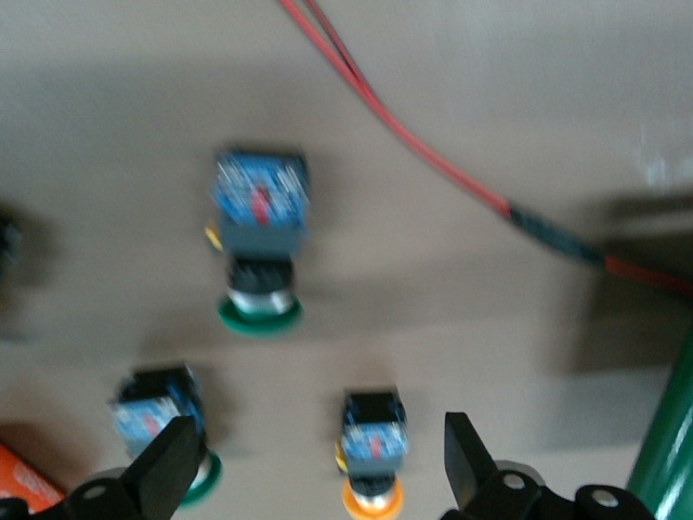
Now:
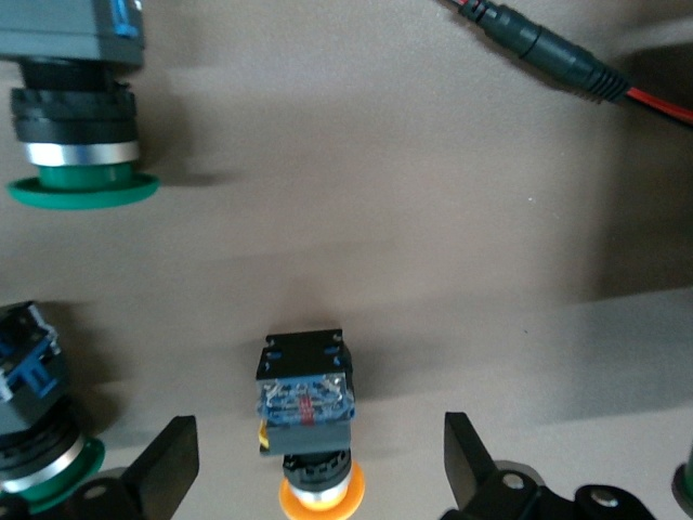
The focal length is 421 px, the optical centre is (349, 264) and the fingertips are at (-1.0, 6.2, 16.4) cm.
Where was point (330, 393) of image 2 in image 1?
[392, 436]
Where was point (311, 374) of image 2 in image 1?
[380, 421]
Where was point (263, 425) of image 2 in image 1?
[340, 451]
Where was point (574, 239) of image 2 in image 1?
[560, 340]
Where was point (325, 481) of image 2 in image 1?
[376, 489]
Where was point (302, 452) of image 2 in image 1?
[369, 473]
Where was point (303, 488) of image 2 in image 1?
[361, 492]
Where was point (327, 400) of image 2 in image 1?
[390, 441]
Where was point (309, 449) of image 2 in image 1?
[374, 472]
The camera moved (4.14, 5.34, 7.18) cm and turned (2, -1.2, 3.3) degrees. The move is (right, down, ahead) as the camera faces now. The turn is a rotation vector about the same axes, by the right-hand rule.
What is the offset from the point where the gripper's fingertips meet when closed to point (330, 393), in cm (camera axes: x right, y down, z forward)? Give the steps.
Match in image 1: (392, 436)
Lens distortion: small
Corrected for the turn = (392, 436) rotated by (-2, 1.2, -3.3) degrees = (412, 451)
Parallax in x = 412 - 330 = 82 px
Pixels from centre = 412 - 349 = 63 px
Depth = (focal length * move right - pixels from centre * move ahead) / parallax = (421 * 4.14 - 63 * 7.18) / 82 = (1742.94 - 452.34) / 82 = 1290.6 / 82 = 15.7 cm
Right of the camera = (x - centre x) * depth / focal length = (330 - 349) * 15.7 / 421 = -0.7 cm
Down from the camera = (y - centre y) * depth / focal length = (393 - 264) * 15.7 / 421 = 4.8 cm
From the fingertips = (right, down, depth) - fingertips = (-0.7, 4.8, 15.7) - (-1.0, 6.2, 16.4) = (0.3, -1.4, -0.7) cm
Between the fingers? maybe
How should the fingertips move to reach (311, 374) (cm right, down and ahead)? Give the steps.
Match in image 1: (380, 421)
Lens distortion: small
Corrected for the turn = (380, 421) rotated by (-2, 1.2, -3.3) degrees = (399, 436)
Parallax in x = 399 - 311 = 88 px
Pixels from centre = 399 - 349 = 50 px
Depth = (focal length * move right - pixels from centre * move ahead) / parallax = (421 * 4.14 - 50 * 7.18) / 88 = (1742.94 - 359) / 88 = 1383.94 / 88 = 15.7 cm
Right of the camera = (x - centre x) * depth / focal length = (311 - 349) * 15.7 / 421 = -1.4 cm
Down from the camera = (y - centre y) * depth / focal length = (374 - 264) * 15.7 / 421 = 4.1 cm
From the fingertips = (right, down, depth) - fingertips = (-1.4, 4.1, 15.7) - (-1.0, 6.2, 16.4) = (-0.4, -2.1, -0.7) cm
Between the fingers? no
